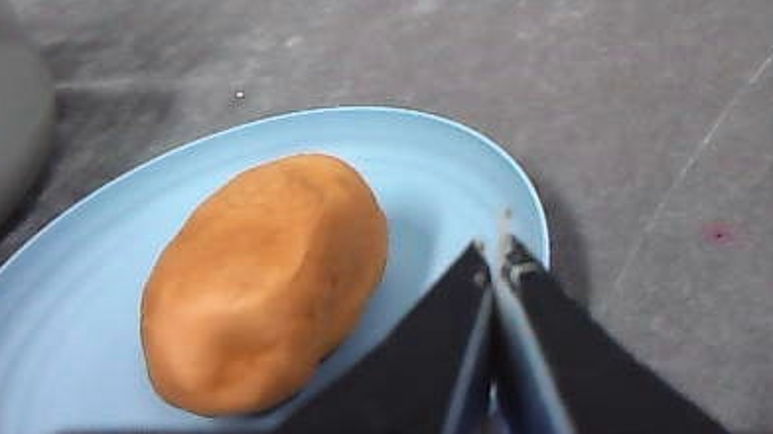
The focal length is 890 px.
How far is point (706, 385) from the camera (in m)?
0.254
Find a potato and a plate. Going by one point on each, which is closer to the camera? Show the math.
Potato: pixel (265, 283), depth ~ 24.5 cm
Plate: pixel (28, 332), depth ~ 30.9 cm
Depths: 24.5 < 30.9
Answer: potato
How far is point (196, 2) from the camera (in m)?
0.557
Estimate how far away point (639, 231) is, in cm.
31.2
